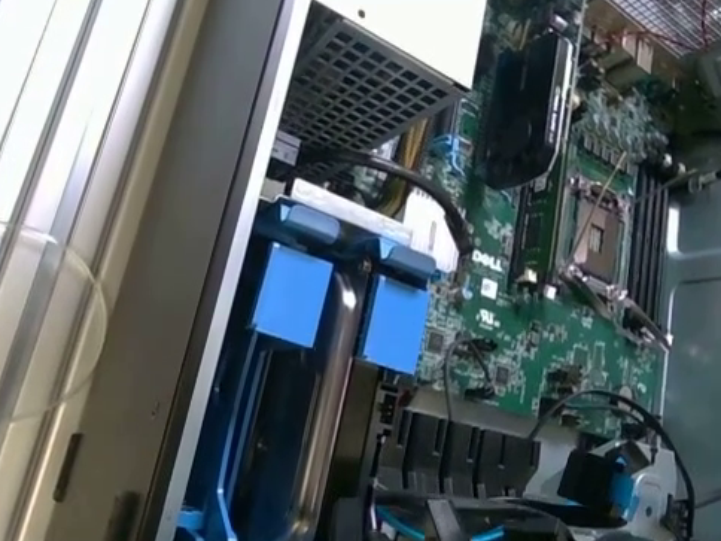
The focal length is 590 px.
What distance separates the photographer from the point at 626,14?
0.448 metres

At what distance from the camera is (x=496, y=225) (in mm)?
400

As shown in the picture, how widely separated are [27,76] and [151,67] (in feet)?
0.201

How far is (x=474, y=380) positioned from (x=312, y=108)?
0.214 m

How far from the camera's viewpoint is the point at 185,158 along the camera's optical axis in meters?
0.231

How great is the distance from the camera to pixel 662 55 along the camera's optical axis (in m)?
0.479

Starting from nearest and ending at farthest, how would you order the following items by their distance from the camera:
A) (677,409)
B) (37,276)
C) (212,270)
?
(212,270) < (37,276) < (677,409)

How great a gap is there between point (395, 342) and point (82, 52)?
240 mm

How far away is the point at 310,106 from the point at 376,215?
69 millimetres

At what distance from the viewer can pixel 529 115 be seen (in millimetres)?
352

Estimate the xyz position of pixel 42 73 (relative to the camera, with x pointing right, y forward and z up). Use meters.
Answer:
(-0.158, 0.291, 0.098)

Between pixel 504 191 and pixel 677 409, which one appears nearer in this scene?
pixel 504 191

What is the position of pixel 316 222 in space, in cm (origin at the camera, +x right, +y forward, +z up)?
(-1.3, 16.9, 1.4)

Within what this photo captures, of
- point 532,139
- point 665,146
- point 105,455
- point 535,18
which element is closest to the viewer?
point 105,455

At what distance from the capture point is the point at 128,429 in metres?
0.170

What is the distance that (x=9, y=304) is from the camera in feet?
0.882

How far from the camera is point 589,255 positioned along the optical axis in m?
0.442

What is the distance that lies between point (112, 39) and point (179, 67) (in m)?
0.036

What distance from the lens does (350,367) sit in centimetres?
17.1

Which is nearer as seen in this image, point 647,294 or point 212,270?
point 212,270

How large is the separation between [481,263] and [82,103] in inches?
9.93

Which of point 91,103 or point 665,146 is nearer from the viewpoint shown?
point 91,103

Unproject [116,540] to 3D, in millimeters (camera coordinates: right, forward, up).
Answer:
(-57, 132, -63)
